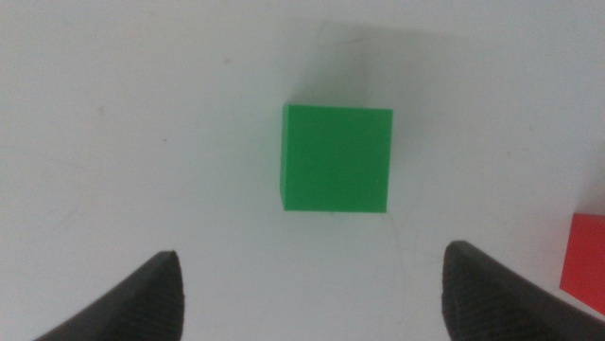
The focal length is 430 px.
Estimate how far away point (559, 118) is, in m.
0.263
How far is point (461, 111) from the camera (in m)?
0.258
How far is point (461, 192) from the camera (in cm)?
26.4
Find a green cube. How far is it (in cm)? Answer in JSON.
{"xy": [337, 158], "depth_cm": 20.1}
